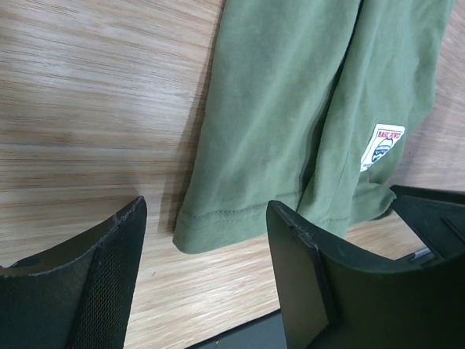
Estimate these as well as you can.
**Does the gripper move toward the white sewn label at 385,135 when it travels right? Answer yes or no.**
Yes.

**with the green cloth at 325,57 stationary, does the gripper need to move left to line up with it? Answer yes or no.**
No.

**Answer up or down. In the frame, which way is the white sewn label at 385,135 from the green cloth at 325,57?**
down

